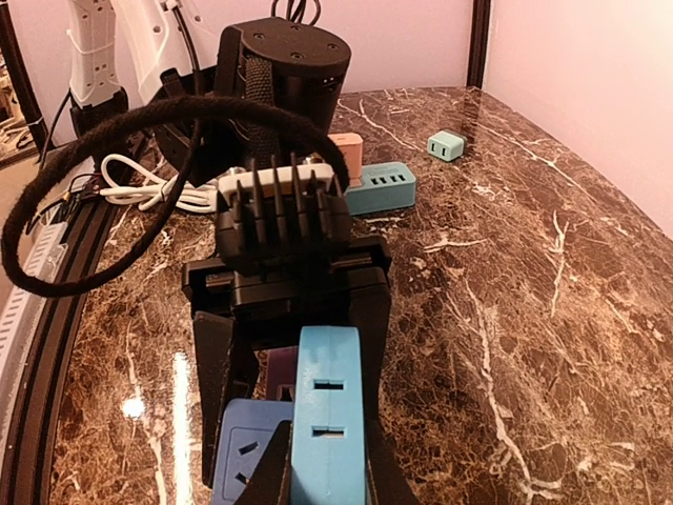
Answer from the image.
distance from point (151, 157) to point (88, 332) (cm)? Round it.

Estimated: 35 cm.

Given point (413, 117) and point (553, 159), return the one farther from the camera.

point (413, 117)

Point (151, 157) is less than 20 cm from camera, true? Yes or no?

No

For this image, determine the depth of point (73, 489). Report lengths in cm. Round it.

It's about 17 cm away.

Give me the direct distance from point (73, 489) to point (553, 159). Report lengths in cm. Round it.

Approximately 68 cm.

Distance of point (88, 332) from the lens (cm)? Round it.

I'd say 28 cm.

